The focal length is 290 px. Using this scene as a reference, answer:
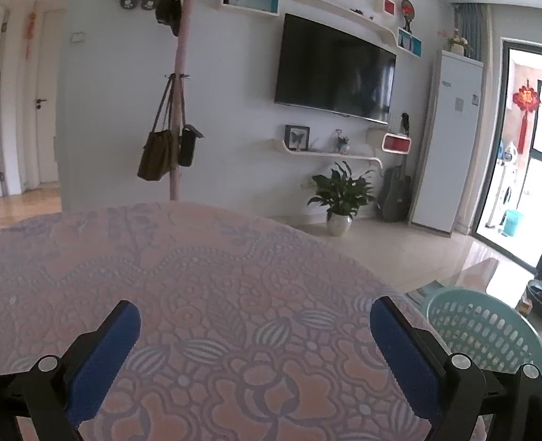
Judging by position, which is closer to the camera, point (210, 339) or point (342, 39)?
point (210, 339)

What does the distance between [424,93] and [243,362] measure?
114.76 inches

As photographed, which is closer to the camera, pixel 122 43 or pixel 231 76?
pixel 122 43

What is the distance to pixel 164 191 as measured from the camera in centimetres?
166.0

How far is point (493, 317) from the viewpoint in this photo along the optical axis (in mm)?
398

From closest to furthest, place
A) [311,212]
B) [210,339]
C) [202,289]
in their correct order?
1. [210,339]
2. [202,289]
3. [311,212]

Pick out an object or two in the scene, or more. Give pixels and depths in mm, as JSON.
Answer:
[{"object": "tablecloth", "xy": [209, 287], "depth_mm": 261}, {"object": "basket", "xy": [486, 334], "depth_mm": 411}]

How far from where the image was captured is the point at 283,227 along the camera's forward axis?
1.275 ft

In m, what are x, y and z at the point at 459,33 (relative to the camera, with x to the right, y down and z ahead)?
(1.990, -1.920, 2.025)

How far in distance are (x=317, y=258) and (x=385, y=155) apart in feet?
7.57

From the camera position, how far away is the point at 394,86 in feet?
6.95

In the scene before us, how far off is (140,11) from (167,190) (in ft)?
3.62

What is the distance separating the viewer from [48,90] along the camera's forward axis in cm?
204.3

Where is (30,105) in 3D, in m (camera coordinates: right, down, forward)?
(-2.429, -1.188, 1.990)

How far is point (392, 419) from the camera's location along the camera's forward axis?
0.478ft

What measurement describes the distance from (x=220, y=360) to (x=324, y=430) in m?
0.09

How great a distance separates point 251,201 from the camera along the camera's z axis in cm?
197.2

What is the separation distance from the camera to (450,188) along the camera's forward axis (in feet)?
7.51
